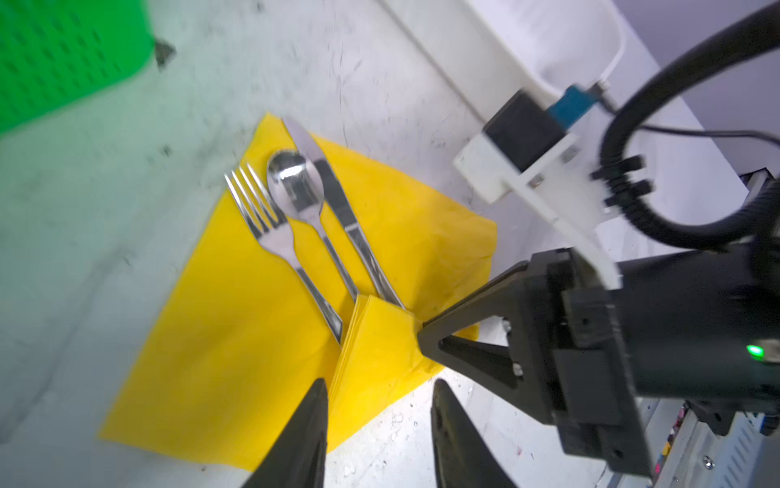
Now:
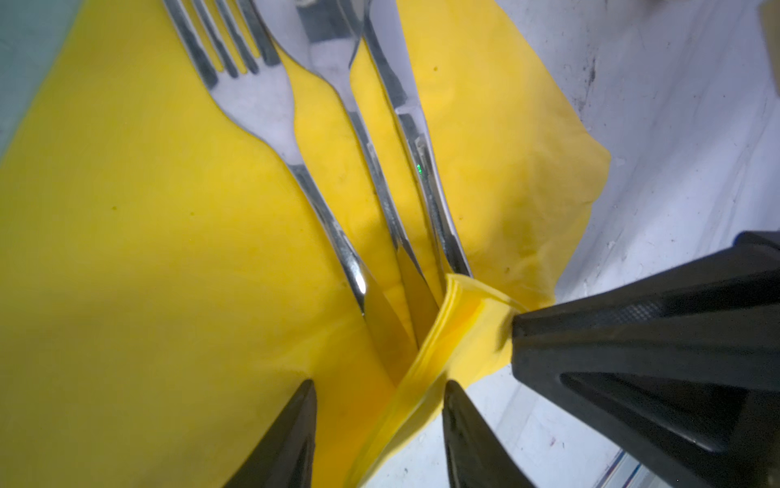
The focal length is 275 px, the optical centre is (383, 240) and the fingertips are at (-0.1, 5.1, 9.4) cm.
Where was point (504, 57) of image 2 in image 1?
[404, 190]
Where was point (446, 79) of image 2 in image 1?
[372, 208]
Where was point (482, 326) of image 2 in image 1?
[391, 325]
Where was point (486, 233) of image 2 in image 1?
[414, 286]
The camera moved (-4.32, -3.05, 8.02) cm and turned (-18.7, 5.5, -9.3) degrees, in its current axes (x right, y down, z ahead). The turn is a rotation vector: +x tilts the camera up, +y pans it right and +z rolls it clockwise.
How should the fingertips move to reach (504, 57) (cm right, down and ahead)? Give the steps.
Match in image 1: (404, 190)
Lens distortion: small
Without the rotation = (404, 190) rotated by (18.7, -5.5, 9.3) degrees = (395, 91)
Parallax in x = 395 - 504 = -109 px
Pixels from centre = 395 - 383 = 12 px
Depth = (focal length * move right - pixels from centre * move ahead) / parallax = (275 * (-4.32) - 12 * 8.02) / (-109) = (-1188 - 96.24) / (-109) = -1284.24 / (-109) = 11.8 cm
Right of the camera: about 5.2 cm
Down from the camera: about -7.4 cm
Offset = (right, down, depth) - fingertips = (5.2, -7.4, 11.8) - (-0.1, 5.1, 9.4) = (5.3, -12.5, 2.4) cm
Between the fingers? no
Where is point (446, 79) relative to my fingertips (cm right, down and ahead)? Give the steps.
Match in image 1: (372, 208)
Lens distortion: small
Without the rotation = (372, 208) rotated by (18.7, -5.5, 9.3) degrees = (357, 106)
Parallax in x = 357 - 446 = -89 px
Pixels from centre = 357 - 383 = -26 px
Depth = (focal length * move right - pixels from centre * move ahead) / parallax = (275 * (-4.32) - (-26) * 8.02) / (-89) = (-1188 - (-208.52)) / (-89) = -979.48 / (-89) = 11.0 cm
Right of the camera: about 2.5 cm
Down from the camera: about -6.0 cm
Offset = (right, down, depth) - fingertips = (2.5, -6.0, 11.0) - (-0.1, 5.1, 9.4) = (2.6, -11.1, 1.6) cm
Between the fingers? no
